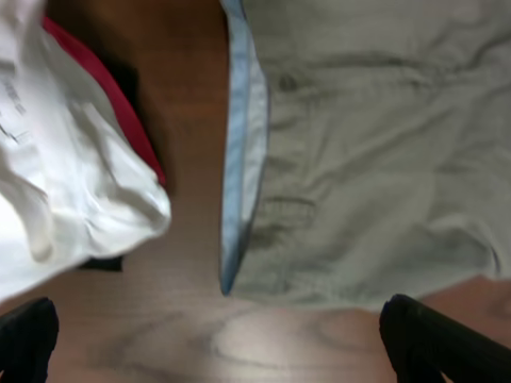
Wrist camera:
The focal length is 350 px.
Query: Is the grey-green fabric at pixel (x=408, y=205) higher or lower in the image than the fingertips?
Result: higher
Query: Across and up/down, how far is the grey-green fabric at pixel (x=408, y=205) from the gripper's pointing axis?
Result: 18.9 cm to the right; 9.3 cm down
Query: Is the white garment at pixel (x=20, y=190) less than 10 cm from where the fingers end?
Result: nope
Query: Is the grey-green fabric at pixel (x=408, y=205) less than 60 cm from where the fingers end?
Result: yep
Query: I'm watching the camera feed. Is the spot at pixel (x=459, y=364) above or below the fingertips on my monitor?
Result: below
